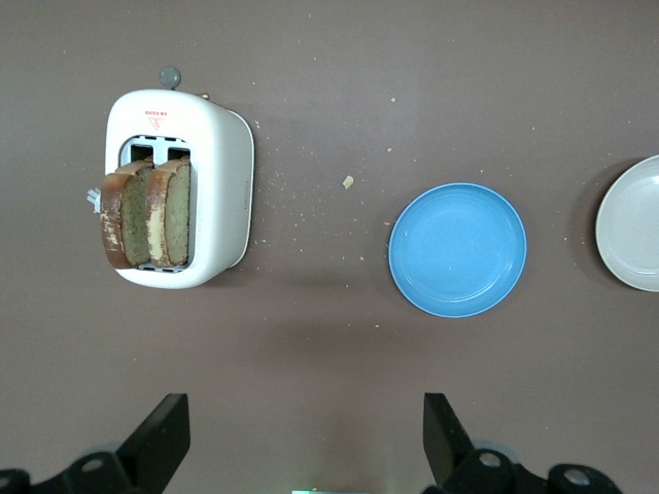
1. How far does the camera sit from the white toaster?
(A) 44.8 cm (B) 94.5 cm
A
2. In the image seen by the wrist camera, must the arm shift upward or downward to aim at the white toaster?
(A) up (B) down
A
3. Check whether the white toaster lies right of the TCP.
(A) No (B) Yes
A
